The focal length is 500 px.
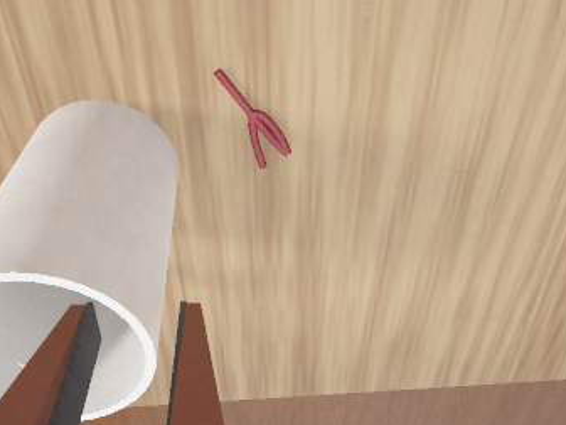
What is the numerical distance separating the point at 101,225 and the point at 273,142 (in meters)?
0.102

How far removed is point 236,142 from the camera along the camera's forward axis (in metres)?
0.233

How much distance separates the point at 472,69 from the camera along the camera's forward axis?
8.89 inches

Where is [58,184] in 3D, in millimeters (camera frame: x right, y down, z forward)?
(-75, -9, 159)

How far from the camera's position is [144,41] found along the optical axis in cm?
20.0

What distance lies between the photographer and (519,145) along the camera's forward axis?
0.828 ft

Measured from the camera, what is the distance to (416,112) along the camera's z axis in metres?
0.235

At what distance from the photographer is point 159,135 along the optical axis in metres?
0.219

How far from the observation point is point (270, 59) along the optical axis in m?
0.212

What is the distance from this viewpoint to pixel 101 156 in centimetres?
17.9

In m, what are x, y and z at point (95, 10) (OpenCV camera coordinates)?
(-0.075, -0.080, 0.191)
